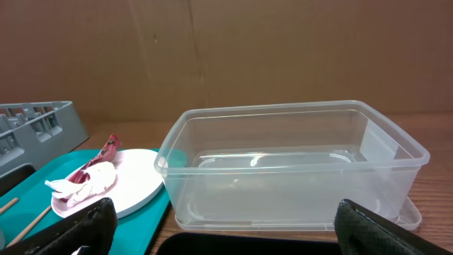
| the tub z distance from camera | 0.252 m |
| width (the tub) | 0.293 m |
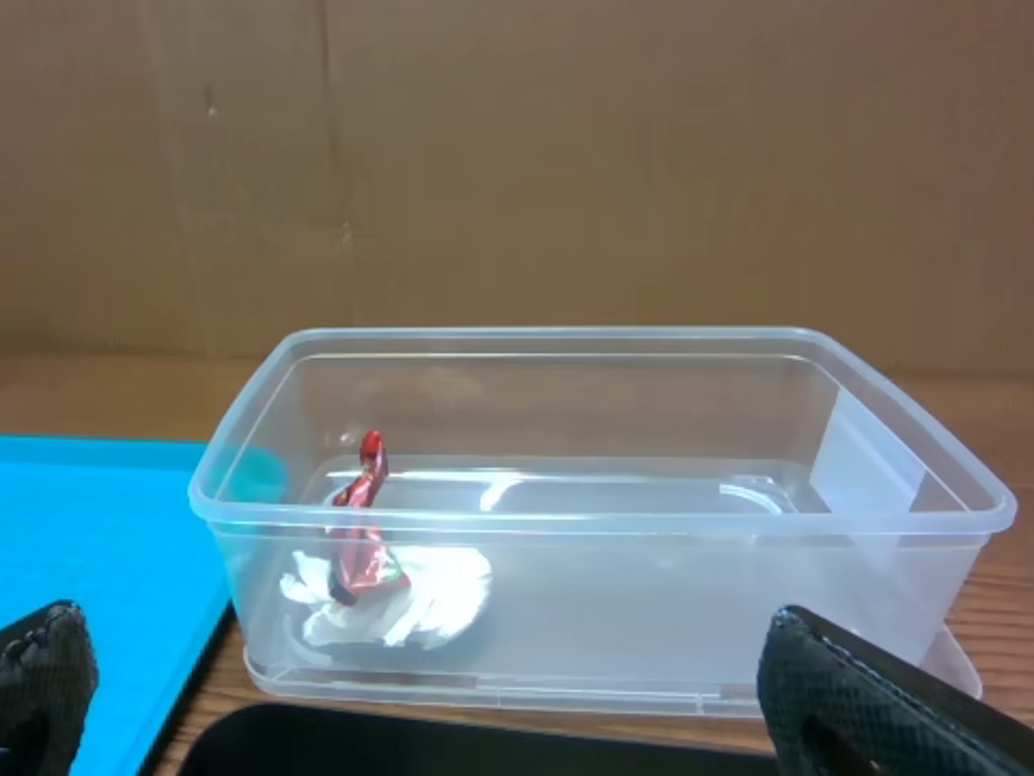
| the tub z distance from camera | 0.253 m |
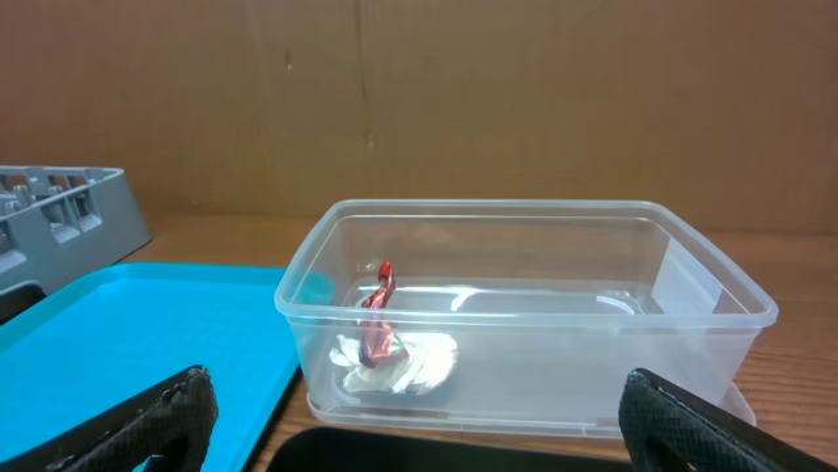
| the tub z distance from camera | 0.442 m |
